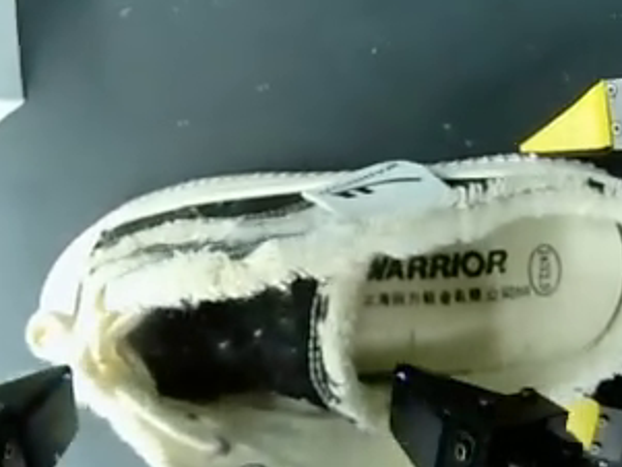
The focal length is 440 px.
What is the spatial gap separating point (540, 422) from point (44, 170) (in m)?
0.276

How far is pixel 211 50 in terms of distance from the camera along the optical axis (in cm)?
18.5

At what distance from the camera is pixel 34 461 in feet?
0.238

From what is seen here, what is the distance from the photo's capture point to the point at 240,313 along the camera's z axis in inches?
4.98

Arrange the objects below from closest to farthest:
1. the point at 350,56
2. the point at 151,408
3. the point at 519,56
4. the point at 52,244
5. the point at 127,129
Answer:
the point at 151,408 < the point at 519,56 < the point at 350,56 < the point at 127,129 < the point at 52,244

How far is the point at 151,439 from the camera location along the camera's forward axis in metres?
0.117

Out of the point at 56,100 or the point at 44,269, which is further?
the point at 44,269

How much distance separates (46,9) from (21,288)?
0.196 metres

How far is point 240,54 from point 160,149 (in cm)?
6.2

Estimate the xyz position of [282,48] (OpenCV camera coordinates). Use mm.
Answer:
(-10, -79, 174)

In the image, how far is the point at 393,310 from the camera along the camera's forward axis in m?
0.151

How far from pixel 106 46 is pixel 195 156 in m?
0.088

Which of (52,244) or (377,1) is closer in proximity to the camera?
(377,1)

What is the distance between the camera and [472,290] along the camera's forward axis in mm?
141

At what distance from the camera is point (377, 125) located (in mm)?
167

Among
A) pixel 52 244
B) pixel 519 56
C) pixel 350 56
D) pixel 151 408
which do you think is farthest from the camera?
pixel 52 244

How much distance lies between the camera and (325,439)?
0.124 m

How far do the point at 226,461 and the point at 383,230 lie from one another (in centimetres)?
8.2

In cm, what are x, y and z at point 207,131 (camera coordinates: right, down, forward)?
(-4.6, -4.7, 19.1)

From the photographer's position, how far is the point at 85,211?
8.83 inches

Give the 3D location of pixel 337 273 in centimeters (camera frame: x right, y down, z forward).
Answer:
(0.6, 0.9, 10.2)

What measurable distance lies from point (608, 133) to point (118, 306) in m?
0.149
